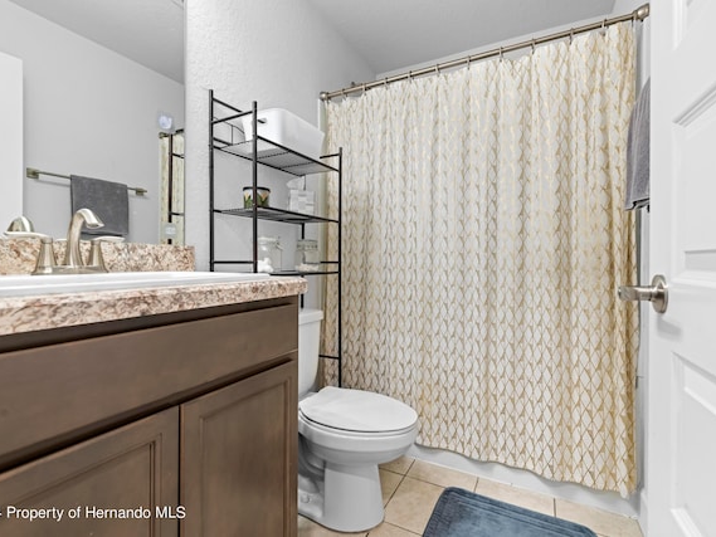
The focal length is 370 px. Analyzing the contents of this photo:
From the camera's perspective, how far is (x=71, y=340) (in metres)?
0.56

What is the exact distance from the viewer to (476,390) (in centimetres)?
177

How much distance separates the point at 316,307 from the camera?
2.11 meters

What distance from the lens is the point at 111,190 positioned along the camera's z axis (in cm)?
114

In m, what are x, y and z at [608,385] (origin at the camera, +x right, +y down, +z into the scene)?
(1.03, 0.48, 1.51)

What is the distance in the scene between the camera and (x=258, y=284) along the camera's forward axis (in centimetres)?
90

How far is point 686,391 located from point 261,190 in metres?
1.44

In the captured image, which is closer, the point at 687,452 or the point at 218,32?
the point at 687,452

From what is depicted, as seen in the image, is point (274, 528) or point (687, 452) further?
point (274, 528)

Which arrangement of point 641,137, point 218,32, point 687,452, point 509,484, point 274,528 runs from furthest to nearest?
point 509,484
point 218,32
point 641,137
point 274,528
point 687,452

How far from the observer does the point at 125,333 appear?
0.62 m

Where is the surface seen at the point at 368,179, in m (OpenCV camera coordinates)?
(0.06, -0.49, 2.02)

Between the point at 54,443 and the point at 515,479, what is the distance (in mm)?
1828

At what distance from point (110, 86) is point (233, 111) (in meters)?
0.50

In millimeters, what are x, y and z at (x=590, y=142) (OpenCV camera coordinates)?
(973, -526, 1534)

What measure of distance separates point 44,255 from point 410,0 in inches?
76.0

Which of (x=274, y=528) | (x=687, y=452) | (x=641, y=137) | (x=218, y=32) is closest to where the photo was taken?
(x=687, y=452)

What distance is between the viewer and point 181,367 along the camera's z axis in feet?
2.32

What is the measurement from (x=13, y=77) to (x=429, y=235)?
1.59 meters

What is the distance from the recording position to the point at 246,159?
1.62m

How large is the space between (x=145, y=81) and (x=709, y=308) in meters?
1.55

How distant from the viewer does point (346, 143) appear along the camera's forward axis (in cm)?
207

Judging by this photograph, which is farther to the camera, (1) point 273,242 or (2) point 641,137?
(1) point 273,242
